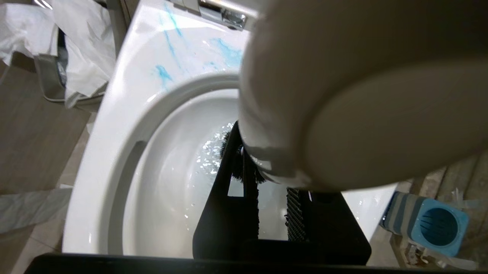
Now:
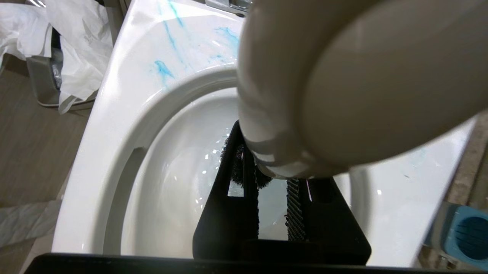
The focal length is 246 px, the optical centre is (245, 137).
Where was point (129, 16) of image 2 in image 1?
[133, 25]
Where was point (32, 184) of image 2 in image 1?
[33, 173]
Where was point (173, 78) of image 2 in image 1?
[172, 81]
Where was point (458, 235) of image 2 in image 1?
[424, 224]
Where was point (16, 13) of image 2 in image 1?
[24, 14]
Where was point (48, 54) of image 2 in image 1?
[55, 53]
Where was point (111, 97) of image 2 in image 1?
[117, 97]
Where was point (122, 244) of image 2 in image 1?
[124, 226]
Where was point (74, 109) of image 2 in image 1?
[77, 104]
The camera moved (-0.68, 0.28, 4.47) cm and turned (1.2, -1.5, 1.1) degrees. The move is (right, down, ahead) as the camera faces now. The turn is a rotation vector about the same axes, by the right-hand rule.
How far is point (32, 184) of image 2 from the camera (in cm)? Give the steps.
In image 1: (33, 173)
Lens distortion: small
Without the rotation = (33, 173) rotated by (-1.2, 1.5, -1.1) degrees = (44, 181)
Shift in x = 44 - 32 = 12 px
Pixels from centre = 44 - 245 = -201 px
Depth = (focal length * move right - pixels from centre * move ahead) / shift = (246 * (-0.68) - (-201) * 4.47) / 12 = (-167.28 - (-898.47)) / 12 = 731.19 / 12 = 60.9 cm
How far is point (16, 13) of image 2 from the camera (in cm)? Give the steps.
In image 1: (24, 14)
Lens distortion: small
Without the rotation = (24, 14) rotated by (-1.2, 1.5, -1.1) degrees = (35, 27)
Shift in x = 35 - 16 = 19 px
Pixels from centre = 35 - 245 = -210 px
Depth = (focal length * move right - pixels from centre * move ahead) / shift = (246 * (-0.68) - (-210) * 4.47) / 19 = (-167.28 - (-938.7)) / 19 = 771.42 / 19 = 40.6 cm
